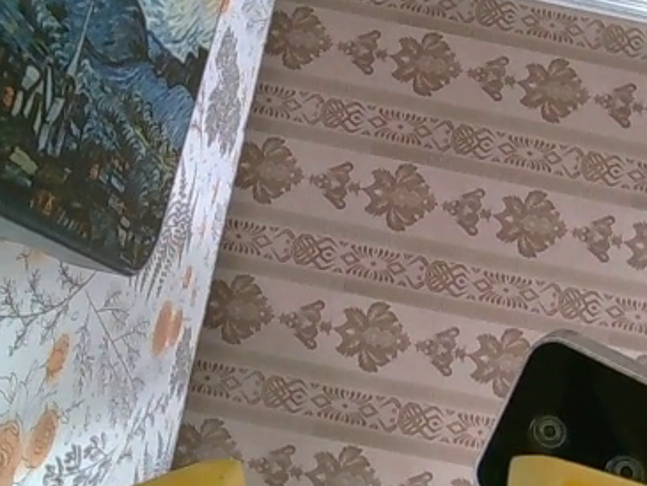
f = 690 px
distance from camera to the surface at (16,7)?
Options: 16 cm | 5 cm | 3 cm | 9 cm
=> 9 cm
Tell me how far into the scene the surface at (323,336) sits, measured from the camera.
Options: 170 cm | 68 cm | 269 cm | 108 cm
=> 68 cm
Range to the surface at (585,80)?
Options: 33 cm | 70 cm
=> 70 cm
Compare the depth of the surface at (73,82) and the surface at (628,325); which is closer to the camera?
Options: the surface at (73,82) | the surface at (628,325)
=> the surface at (73,82)
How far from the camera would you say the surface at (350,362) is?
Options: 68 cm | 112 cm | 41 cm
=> 68 cm
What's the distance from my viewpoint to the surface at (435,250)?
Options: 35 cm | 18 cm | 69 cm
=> 69 cm
